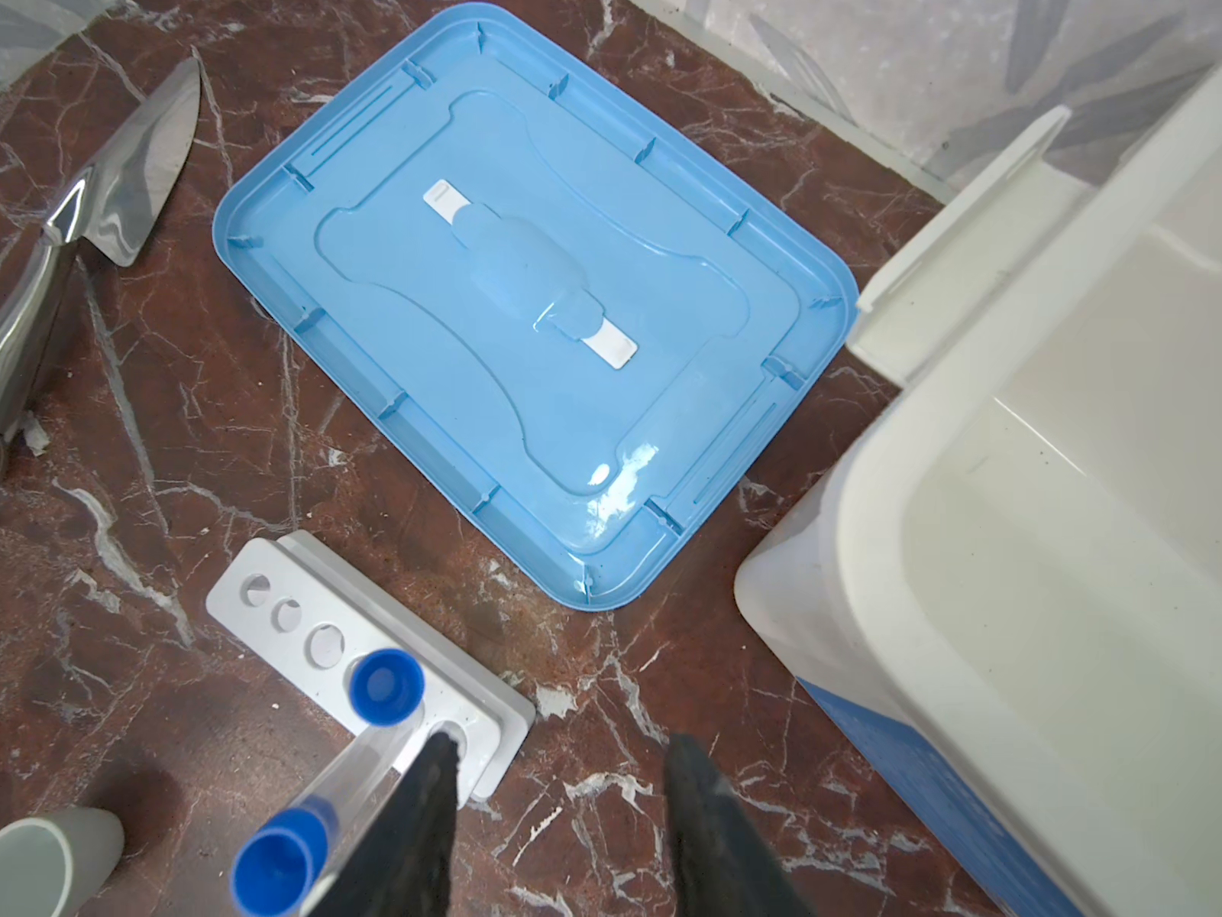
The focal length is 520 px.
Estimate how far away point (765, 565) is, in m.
0.213
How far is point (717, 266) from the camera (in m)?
0.311
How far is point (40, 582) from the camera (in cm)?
28.3
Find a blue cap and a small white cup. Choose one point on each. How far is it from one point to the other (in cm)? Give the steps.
Blue cap: at (387, 682), depth ≈ 11.9 cm
Small white cup: at (46, 861), depth ≈ 22.8 cm
Gap across the image ≈ 22.0 cm
Depth gap = 22.8 - 11.9 = 10.9 cm
Total distance = sqrt(gap across the image^2 + depth gap^2) = sqrt(22.0^2 + 10.9^2) = 24.6 cm
